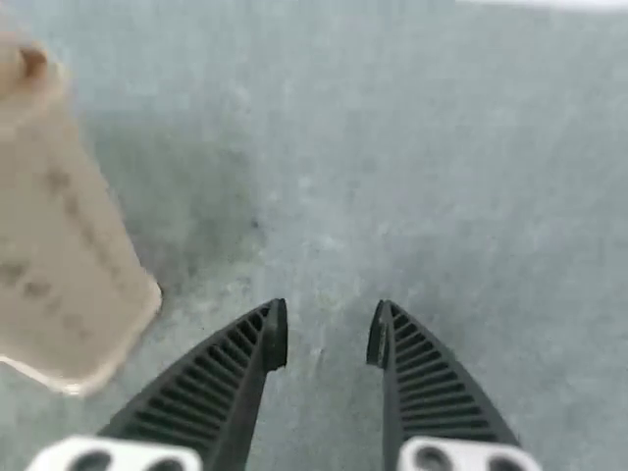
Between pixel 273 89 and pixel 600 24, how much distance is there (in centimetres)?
28.8

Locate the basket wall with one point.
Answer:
[59, 246]

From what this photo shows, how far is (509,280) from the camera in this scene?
0.255 metres

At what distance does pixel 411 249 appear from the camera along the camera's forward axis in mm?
259

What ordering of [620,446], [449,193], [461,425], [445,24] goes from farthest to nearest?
[445,24], [449,193], [620,446], [461,425]

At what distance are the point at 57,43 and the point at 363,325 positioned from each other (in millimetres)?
296

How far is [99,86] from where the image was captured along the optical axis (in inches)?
11.94

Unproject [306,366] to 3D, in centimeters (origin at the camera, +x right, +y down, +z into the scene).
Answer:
(-0.2, 6.8, 22.5)

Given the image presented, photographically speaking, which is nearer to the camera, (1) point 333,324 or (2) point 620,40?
(1) point 333,324

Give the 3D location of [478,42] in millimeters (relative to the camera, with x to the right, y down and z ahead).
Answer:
(132, -148, 352)

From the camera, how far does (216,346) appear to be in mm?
107

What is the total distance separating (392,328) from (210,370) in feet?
0.156

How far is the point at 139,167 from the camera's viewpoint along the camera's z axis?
0.894 feet

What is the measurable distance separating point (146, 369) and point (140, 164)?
124 millimetres

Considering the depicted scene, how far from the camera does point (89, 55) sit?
31.9cm

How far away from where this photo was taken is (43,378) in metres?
0.194

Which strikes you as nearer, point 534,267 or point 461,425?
point 461,425

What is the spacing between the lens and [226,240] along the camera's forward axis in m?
0.253
